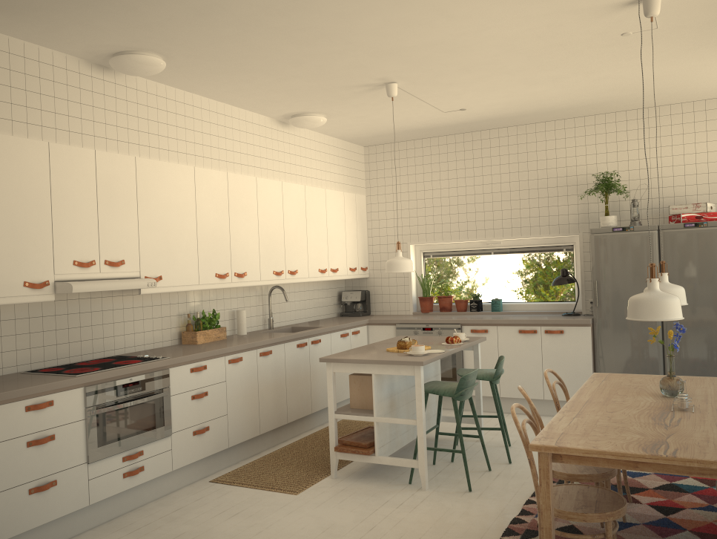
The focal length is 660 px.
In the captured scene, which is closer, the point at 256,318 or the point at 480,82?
the point at 480,82

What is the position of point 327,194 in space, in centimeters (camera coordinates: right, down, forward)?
(-33, -79, 689)

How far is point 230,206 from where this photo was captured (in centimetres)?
546

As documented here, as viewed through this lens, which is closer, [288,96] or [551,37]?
[551,37]

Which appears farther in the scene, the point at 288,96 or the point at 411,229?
the point at 411,229

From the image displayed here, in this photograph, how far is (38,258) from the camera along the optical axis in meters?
3.84

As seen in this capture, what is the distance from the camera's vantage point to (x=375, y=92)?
5309mm

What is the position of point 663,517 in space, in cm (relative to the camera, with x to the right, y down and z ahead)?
(173, 140, 375)

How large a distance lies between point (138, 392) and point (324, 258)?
295 centimetres

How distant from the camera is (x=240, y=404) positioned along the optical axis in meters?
5.12

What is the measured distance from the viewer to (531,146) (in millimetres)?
6805

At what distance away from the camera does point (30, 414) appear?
3.52m

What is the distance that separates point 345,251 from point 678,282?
3.28 metres

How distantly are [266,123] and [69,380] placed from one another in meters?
3.09

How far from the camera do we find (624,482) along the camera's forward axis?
3.96 meters

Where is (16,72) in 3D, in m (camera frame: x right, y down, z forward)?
(-1.97, -1.14, 3.77)

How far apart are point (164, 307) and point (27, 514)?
200 cm

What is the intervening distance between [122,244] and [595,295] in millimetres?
4127

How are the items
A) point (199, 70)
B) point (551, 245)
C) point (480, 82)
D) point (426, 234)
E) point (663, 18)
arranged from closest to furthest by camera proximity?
point (663, 18)
point (199, 70)
point (480, 82)
point (551, 245)
point (426, 234)

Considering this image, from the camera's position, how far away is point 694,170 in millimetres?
6128

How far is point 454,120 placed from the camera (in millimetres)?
6499

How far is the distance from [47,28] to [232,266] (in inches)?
92.0

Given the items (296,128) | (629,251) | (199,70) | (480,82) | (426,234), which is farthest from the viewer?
(426,234)
